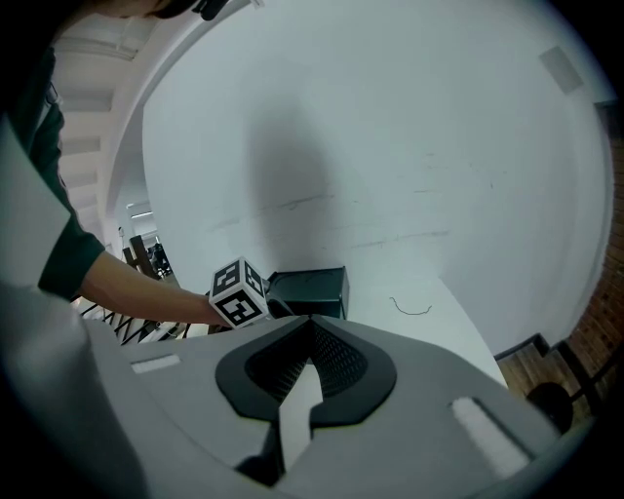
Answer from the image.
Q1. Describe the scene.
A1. A wide fisheye view looks past a gripper with dark, textured fingers towards a white table against a pale, scuffed wall. A dark box and a thin, curved dark strand are on the table. On the left, a person in a dark green top reaches in beside a black and white marker cube.

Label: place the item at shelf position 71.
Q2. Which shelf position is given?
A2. The label gives shelf position 71.

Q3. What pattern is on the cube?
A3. It has black and white square markers, like blocky codes, on its faces.

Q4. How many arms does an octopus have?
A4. An octopus has eight arms.

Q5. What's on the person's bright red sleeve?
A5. The sleeve is dark green, not bright red, and no marking is plain to see on it.

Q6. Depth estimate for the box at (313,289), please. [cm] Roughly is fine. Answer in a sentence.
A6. In camera coordinates, the box at (313,289) has a depth of 37 centimetres.

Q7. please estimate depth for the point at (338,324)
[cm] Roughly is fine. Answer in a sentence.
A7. In camera coordinates, the point at (338,324) has a depth of 9 centimetres.

